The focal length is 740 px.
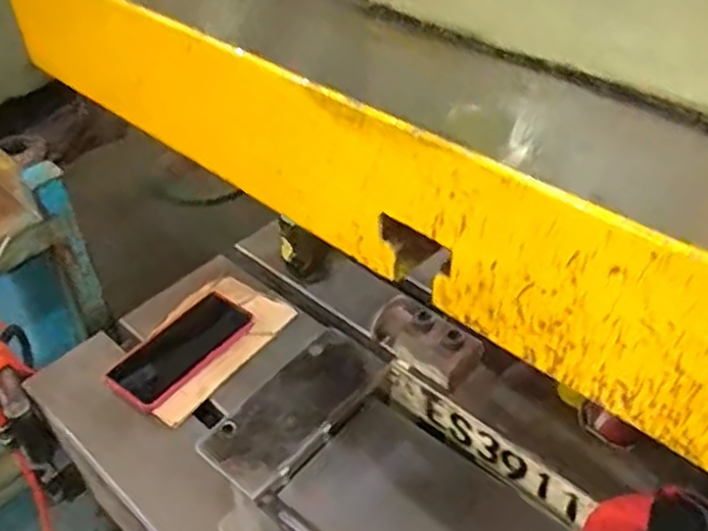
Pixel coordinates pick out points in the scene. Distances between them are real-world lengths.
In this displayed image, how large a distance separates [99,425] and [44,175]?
0.432 m

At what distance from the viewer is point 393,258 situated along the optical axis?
350 mm

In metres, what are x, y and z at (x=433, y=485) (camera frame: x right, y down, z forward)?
(0.062, 0.171, 0.580)

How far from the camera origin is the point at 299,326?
86.4cm

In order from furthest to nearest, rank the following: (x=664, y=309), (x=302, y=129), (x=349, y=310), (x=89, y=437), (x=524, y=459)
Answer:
(x=349, y=310) > (x=89, y=437) > (x=524, y=459) > (x=302, y=129) > (x=664, y=309)

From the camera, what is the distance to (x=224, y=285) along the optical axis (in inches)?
35.40

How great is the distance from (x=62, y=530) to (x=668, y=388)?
4.532ft

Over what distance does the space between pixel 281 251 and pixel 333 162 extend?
1.803 feet

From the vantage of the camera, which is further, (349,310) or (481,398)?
(349,310)

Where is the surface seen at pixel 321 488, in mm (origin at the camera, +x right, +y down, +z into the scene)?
(-25, 171, 567)

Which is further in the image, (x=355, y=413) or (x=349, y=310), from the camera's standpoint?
(x=349, y=310)

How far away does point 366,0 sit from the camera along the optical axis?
38.0 cm

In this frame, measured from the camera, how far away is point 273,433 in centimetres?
58.8

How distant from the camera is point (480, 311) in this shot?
32.3cm

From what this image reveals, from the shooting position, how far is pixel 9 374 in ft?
2.657

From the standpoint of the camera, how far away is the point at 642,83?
295 millimetres

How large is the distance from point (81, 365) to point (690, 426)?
2.239 feet

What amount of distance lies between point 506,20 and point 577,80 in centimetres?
4.3

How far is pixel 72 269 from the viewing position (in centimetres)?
107.4

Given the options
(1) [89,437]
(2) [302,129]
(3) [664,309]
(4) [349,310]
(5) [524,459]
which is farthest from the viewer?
(4) [349,310]

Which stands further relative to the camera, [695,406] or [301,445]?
[301,445]

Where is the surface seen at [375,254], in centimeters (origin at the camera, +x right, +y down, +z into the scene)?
(1.0, -0.5, 35.6)

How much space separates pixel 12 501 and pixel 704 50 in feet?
4.365
